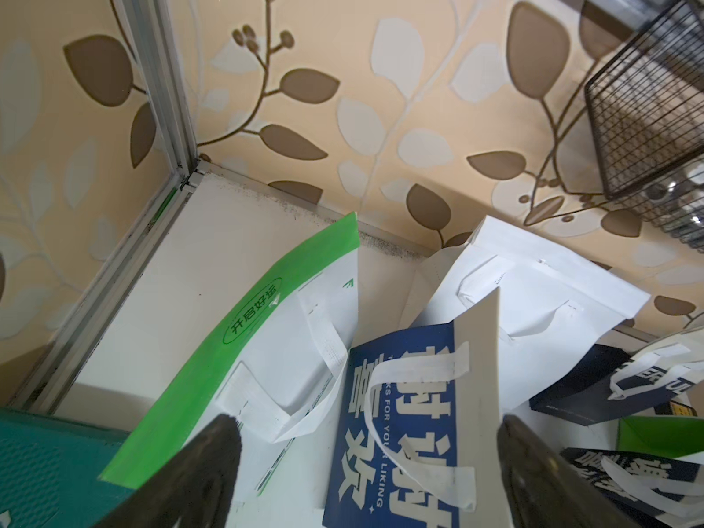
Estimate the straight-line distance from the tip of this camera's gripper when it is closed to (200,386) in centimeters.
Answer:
11.6

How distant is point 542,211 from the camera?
47.1 centimetres

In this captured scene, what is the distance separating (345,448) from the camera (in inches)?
14.10

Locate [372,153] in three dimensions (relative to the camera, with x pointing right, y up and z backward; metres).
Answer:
(0.033, 0.159, -0.452)

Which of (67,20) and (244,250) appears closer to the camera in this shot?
(67,20)

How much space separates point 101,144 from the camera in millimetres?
374

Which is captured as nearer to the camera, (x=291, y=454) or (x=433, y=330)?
(x=433, y=330)

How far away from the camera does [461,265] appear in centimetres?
36.7

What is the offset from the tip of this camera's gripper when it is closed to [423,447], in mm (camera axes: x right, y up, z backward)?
(58, -100, -160)

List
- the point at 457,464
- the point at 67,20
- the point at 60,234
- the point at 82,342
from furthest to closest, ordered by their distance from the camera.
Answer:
1. the point at 82,342
2. the point at 60,234
3. the point at 67,20
4. the point at 457,464

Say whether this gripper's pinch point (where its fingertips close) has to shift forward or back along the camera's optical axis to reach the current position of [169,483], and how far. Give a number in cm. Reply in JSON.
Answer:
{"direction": "back", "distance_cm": 2.6}

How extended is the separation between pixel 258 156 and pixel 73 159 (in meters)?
0.234

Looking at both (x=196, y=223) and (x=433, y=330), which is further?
(x=196, y=223)

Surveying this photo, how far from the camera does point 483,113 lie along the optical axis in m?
0.367

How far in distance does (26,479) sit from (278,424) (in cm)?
22.4

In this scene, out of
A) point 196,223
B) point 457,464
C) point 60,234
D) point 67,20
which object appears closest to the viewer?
point 457,464

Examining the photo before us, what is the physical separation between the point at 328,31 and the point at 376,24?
0.056m

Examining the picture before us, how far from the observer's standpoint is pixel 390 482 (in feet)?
0.888

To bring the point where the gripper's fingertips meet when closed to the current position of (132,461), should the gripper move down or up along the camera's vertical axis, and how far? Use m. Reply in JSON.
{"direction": "down", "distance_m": 0.038}

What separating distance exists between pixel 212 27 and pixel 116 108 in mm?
151

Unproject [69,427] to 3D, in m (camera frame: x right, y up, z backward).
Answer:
(-0.270, -0.146, -0.298)

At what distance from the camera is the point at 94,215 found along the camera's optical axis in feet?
1.316

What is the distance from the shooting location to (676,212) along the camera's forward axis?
244 mm

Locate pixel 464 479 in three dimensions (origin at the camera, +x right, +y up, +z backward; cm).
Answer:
(8.3, -14.8, -21.1)

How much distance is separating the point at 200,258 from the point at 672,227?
556mm

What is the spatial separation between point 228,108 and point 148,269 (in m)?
0.246

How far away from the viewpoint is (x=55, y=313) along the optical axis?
0.390 m
